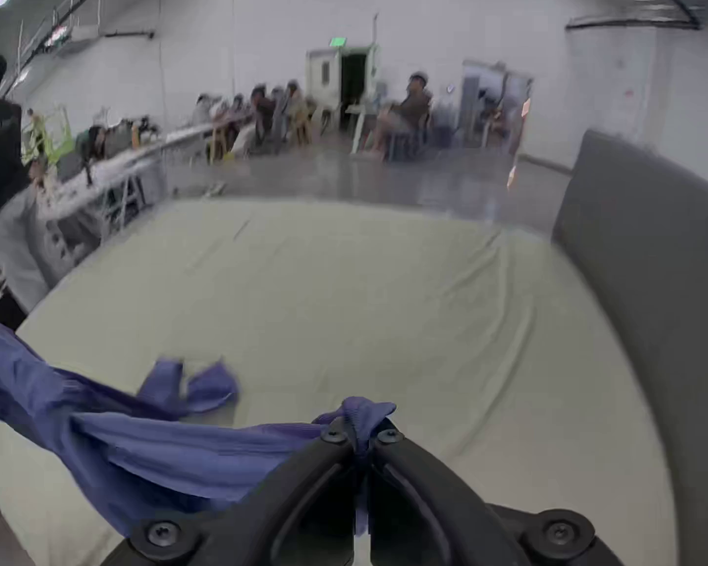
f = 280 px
The range from the camera to point (356, 392) is 0.479 m.
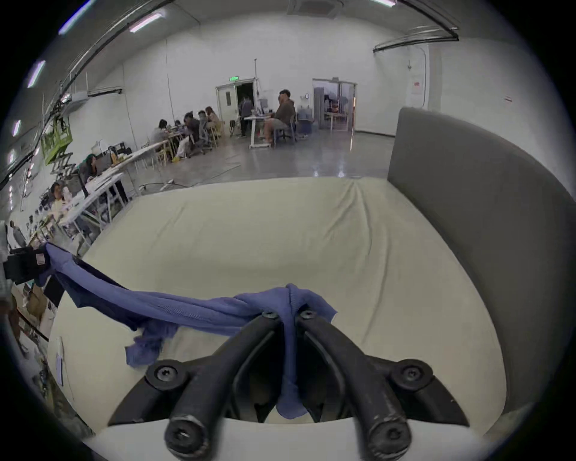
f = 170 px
The range from the camera to point (297, 86) is 4.623 m.
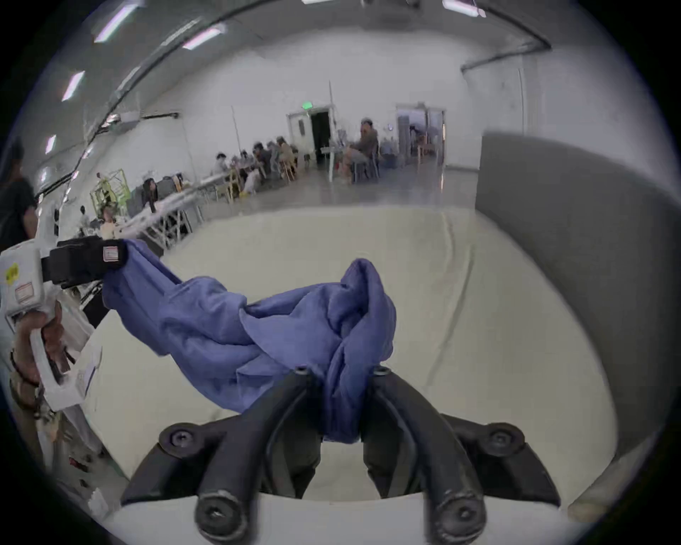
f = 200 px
The range from the camera to point (220, 139) is 5.497 m.
